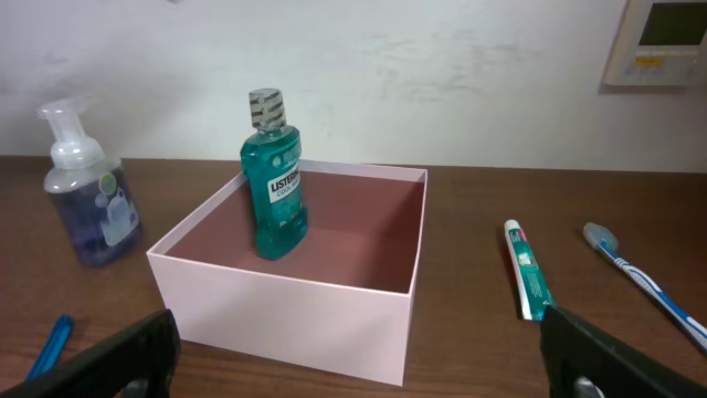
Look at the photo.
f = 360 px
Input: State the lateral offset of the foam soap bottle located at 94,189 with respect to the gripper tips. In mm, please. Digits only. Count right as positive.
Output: -263
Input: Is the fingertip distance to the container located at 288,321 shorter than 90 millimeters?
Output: nope
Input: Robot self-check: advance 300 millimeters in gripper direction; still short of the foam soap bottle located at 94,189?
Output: nope
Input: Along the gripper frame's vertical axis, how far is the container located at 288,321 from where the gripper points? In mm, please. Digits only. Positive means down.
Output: 113
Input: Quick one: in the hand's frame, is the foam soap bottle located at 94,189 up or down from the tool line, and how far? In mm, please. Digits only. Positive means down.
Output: 72
